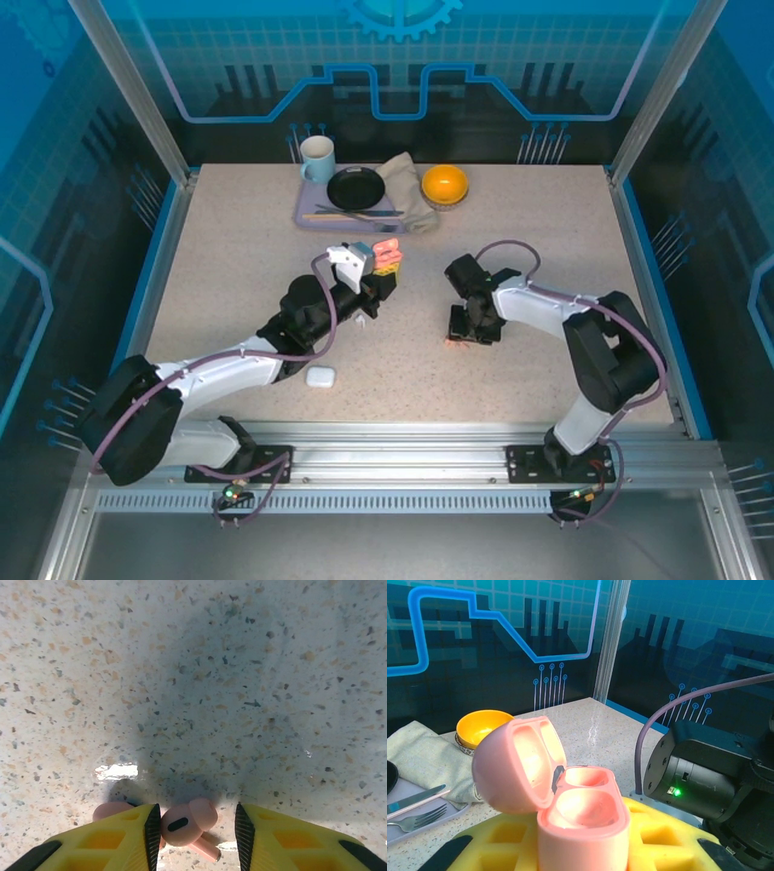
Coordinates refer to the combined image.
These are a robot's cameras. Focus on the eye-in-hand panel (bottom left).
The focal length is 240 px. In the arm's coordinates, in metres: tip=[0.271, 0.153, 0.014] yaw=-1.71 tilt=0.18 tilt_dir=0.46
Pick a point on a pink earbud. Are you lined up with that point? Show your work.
Pink earbud: at (181, 822)
Where the gripper would land: (197, 816)
Offset right in the picture: about -0.005 m
Offset up in the picture: about 0.002 m
Picture right, in the arm's axes = (cos(yaw), sin(yaw)) = (cos(-1.71), sin(-1.71)) = (-0.139, -0.990)
Picture up, in the arm's axes = (-sin(yaw), cos(yaw)) = (0.990, -0.139)
Move = offset right * picture right + offset up * picture up = -0.005 * (-0.139, -0.990) + 0.002 * (0.990, -0.139) = (0.003, 0.005) m
New position = tip + move = (0.271, 0.153) + (0.003, 0.005) = (0.274, 0.158) m
Length of the move = sqrt(0.003^2 + 0.005^2) = 0.006 m
Lined up (within 0.02 m)? 0.006 < 0.02, so yes
